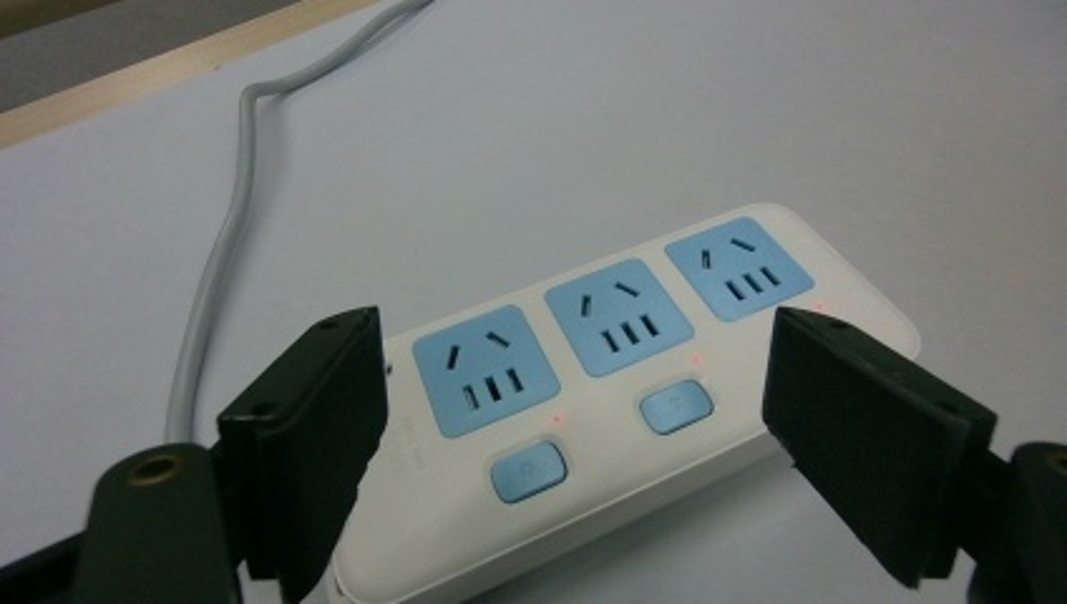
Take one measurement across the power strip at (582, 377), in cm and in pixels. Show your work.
Physical size: about 7.1 cm
Endpoints: (540, 286), (645, 512)
Size in the image = sqrt((645 - 540)^2 + (512 - 286)^2) = 249 px
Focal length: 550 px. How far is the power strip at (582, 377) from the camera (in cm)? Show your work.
Distance from the camera = focal length * physical size / size in the image = 550 * 7.1 / 249 = 15.7 cm
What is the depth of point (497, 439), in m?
0.14
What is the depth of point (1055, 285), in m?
0.19
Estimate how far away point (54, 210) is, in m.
0.26
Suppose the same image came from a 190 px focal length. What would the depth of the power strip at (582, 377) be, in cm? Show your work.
Distance from the camera = focal length * physical size / size in the image = 190 * 7.1 / 249 = 5.4 cm
